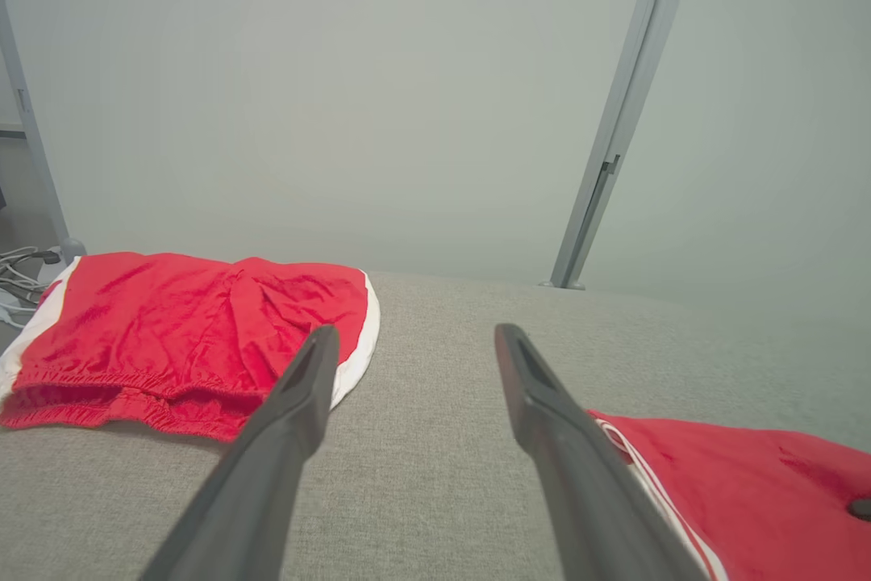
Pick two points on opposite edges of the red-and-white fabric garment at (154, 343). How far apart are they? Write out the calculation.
Physical size ~ 27.4 cm
Endpoints: (19, 335), (370, 357)
Size in pixels = sqrt((370 - 19)**2 + (357 - 335)**2) = 352 px
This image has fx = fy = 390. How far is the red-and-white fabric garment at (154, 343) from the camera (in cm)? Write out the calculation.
Distance from the camera = focal length * physical size / size in pixels = 390 * 27.4 / 352 = 30.4 cm
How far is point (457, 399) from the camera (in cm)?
29.4
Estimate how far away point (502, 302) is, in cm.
44.2
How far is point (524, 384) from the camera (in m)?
0.083
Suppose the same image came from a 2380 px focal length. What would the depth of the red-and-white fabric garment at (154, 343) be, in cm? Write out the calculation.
Distance from the camera = focal length * physical size / size in pixels = 2380 * 27.4 / 352 = 185.3 cm
